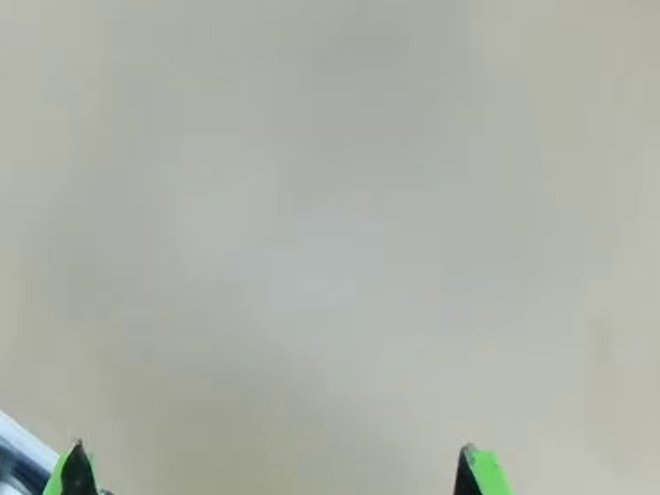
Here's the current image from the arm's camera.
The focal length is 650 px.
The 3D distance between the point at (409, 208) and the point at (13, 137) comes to 27.0 cm.
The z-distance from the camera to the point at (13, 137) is 39.5 cm.
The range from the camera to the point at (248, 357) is 40.6 cm.
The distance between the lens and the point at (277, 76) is 42.6 cm.
